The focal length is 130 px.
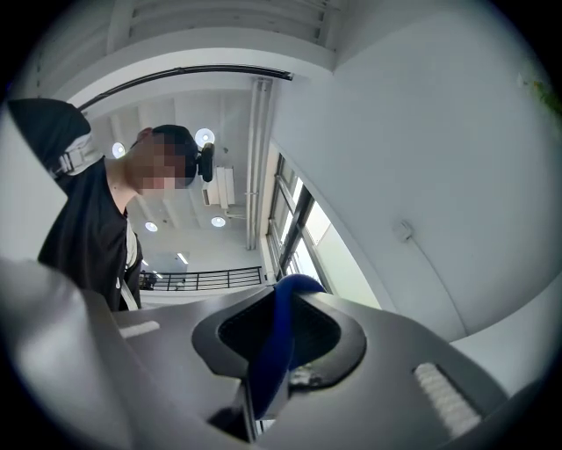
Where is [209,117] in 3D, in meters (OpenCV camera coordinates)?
(-1.967, -2.827, 2.715)

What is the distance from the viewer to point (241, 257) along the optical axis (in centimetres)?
544.8

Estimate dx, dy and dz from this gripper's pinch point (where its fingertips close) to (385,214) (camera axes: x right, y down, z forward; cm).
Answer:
(53.8, -10.4, 48.8)

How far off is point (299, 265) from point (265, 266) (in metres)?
2.217

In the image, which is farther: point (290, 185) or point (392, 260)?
point (290, 185)

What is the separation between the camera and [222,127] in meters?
3.009

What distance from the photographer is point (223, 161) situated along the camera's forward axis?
365.6 cm

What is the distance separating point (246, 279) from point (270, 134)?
494.2 centimetres

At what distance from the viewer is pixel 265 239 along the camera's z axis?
5.170 m

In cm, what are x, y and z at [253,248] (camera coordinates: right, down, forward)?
(-140.4, 113.6, 605.1)

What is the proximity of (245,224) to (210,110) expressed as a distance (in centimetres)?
424.6

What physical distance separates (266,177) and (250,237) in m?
2.866

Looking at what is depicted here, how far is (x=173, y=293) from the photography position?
12.188 ft

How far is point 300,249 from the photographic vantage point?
7.809ft

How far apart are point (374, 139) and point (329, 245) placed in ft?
4.036

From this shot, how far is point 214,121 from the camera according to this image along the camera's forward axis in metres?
2.836

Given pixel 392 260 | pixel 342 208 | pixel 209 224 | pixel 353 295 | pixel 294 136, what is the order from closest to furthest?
pixel 392 260 → pixel 342 208 → pixel 353 295 → pixel 294 136 → pixel 209 224

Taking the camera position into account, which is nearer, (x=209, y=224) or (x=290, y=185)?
(x=290, y=185)

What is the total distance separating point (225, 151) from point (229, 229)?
3.277 m

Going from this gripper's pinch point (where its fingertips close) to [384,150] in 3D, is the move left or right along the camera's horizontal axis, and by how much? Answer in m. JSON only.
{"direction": "right", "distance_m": 0.530}

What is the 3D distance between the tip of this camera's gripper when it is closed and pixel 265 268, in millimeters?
4511

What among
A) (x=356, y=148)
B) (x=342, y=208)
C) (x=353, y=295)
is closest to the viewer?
(x=356, y=148)

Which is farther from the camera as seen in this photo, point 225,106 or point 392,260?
point 225,106

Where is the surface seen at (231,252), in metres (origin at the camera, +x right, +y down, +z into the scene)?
(-2.275, 1.258, 5.530)

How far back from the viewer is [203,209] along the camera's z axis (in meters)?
4.434

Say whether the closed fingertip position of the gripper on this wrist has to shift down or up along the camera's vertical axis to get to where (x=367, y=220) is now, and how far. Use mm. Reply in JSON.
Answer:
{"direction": "up", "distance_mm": 75}

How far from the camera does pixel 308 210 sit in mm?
1998
